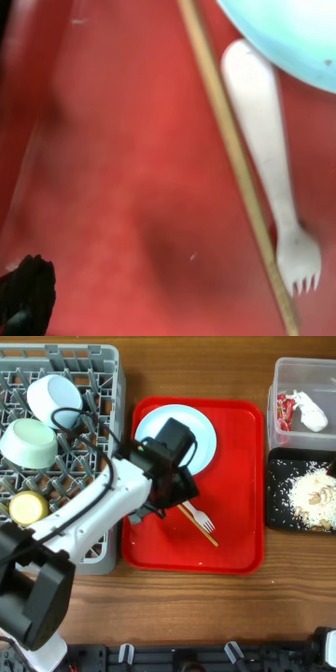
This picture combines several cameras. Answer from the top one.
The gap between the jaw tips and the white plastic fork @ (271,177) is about 3 inches.
